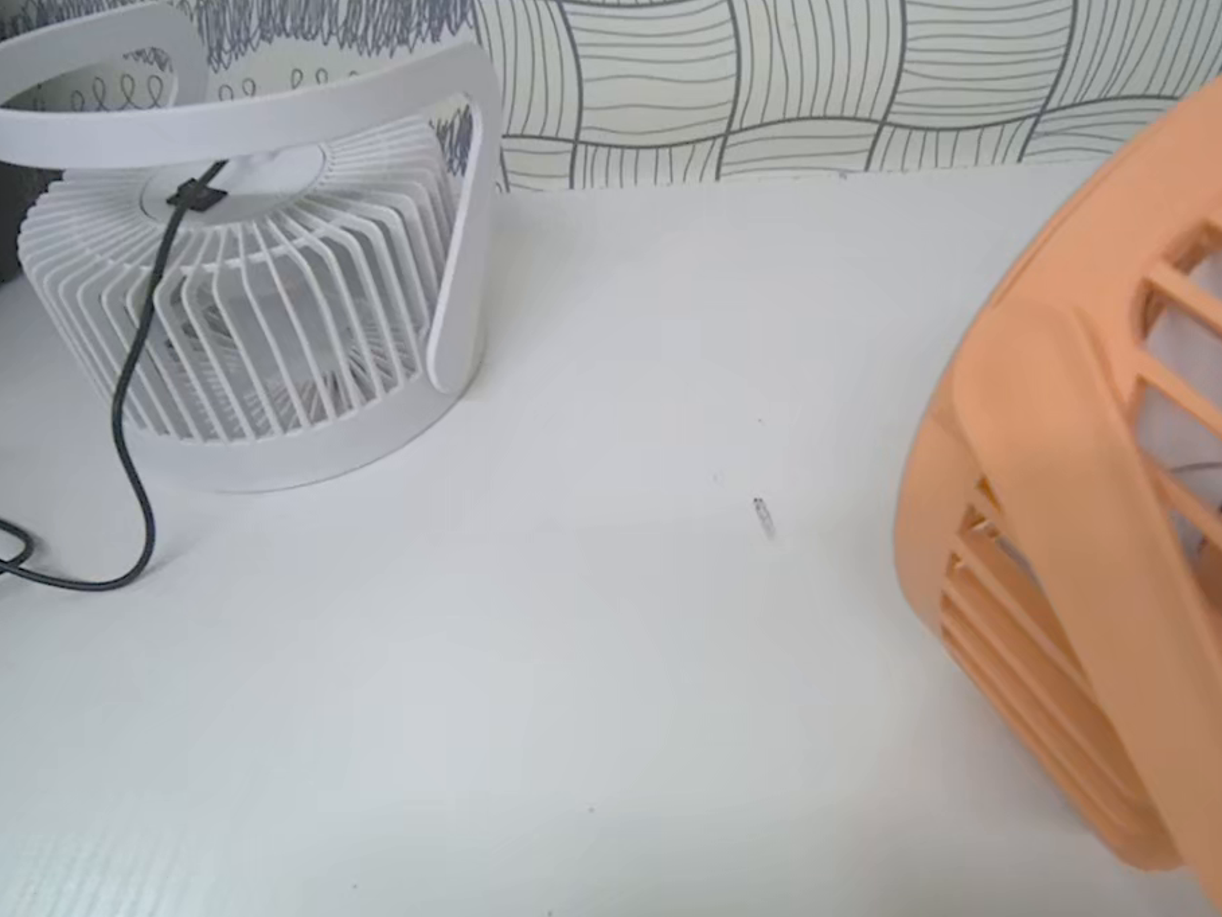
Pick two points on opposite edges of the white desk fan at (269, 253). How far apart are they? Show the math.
Real size: about 13.6 cm
Endpoints: (21, 231), (480, 273)
Size in the image = sqrt((480 - 21)^2 + (273 - 231)^2) = 461 px
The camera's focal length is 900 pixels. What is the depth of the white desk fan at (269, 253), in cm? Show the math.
Depth = focal length * real size / size in the image = 900 * 13.6 / 461 = 26.6 cm
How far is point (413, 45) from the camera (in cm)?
41.1
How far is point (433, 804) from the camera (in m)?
0.21
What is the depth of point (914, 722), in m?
0.22
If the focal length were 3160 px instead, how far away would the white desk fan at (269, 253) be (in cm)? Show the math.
Depth = focal length * real size / size in the image = 3160 * 13.6 / 461 = 93.2 cm
